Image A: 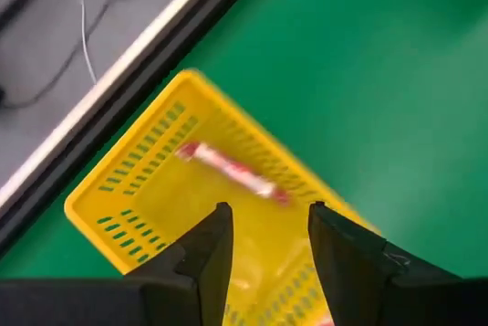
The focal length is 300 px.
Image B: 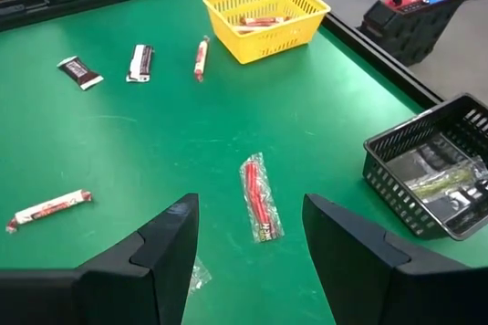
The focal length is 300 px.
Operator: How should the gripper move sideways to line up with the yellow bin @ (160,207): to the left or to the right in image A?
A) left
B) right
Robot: A
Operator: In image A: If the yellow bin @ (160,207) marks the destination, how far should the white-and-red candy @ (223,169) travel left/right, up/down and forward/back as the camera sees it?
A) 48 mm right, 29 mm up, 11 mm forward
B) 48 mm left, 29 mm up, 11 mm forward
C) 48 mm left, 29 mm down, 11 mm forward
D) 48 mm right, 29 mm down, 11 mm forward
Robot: C
